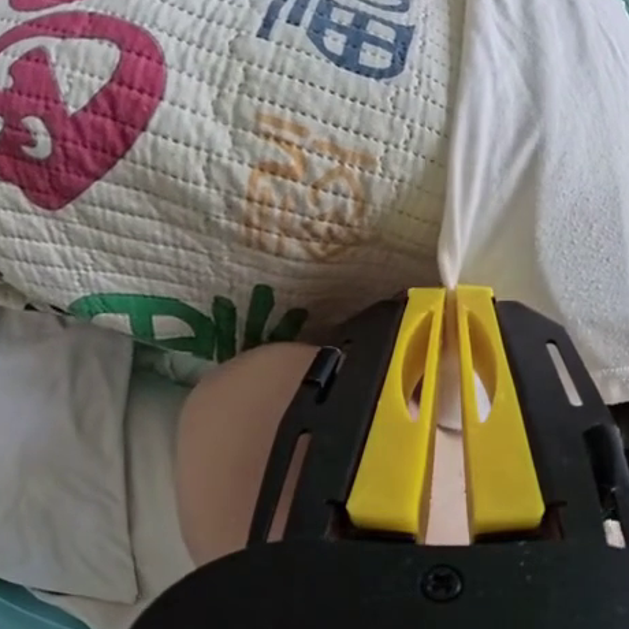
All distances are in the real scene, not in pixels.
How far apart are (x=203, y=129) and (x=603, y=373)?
270mm

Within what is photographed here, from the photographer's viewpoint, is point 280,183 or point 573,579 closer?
point 573,579

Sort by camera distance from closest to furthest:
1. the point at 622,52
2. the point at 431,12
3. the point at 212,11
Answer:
1. the point at 212,11
2. the point at 431,12
3. the point at 622,52

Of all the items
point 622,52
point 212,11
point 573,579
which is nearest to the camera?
point 573,579

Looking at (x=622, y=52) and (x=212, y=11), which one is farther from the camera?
(x=622, y=52)

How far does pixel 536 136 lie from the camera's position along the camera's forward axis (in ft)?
0.631

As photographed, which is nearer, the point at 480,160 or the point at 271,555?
the point at 271,555

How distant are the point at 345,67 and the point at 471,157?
8.5 cm

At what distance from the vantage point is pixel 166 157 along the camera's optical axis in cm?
17.9

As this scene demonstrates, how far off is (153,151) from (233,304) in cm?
11.7

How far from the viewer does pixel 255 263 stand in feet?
0.757

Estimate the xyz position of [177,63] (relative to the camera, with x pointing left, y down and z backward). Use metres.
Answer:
(0.077, -0.118, -0.166)

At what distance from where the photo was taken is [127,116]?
168 mm

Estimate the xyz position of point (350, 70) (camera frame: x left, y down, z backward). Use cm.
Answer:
(-1.1, -12.8, -18.0)

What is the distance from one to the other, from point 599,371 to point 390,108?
20.3 cm

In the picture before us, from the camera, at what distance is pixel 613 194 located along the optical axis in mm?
197

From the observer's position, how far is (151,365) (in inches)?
18.82

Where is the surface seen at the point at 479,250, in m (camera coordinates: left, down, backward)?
(-0.084, -0.033, -0.184)

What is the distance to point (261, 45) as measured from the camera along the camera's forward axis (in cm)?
17.4

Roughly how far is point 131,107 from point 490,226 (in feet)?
0.634

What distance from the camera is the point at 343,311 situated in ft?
0.901

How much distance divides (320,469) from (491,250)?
157mm

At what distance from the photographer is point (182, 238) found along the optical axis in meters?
0.217
